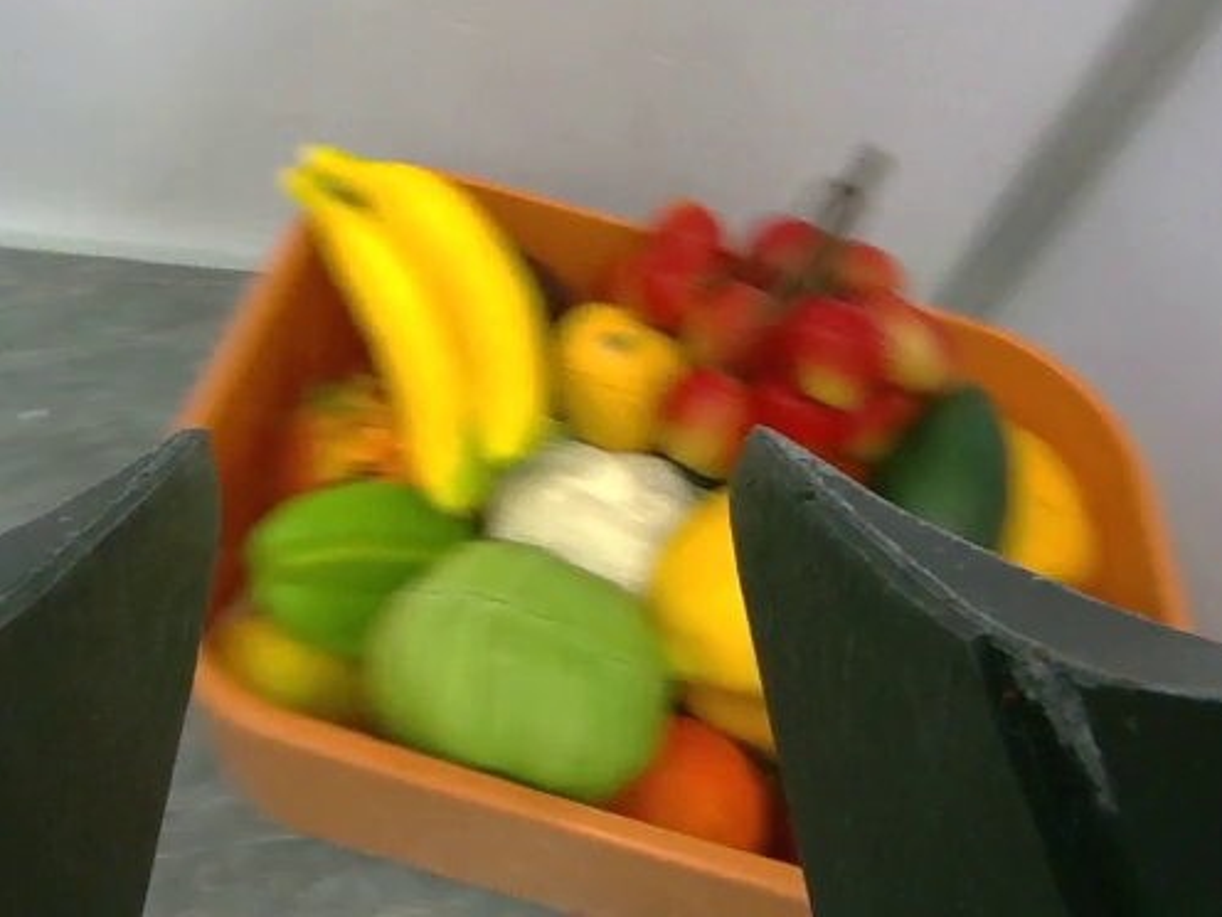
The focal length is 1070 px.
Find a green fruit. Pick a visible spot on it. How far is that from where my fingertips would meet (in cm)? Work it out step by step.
Where the fingertips would meet: pixel (473, 449), depth ≈ 15.0 cm
Green fruit: pixel (518, 659), depth ≈ 32.6 cm
Ahead = object depth − fingertip depth = 32.6 − 15.0 = 17.6 cm
Right of the fingertips ≈ 1.2 cm
Down from the fingertips ≈ 8.4 cm
Straight-line distance = √(ahead² + right² + down²) = √(17.6² + 1.2² + 8.4²) = 19.5 cm
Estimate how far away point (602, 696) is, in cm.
32.9
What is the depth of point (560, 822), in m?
0.316
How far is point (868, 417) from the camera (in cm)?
41.9
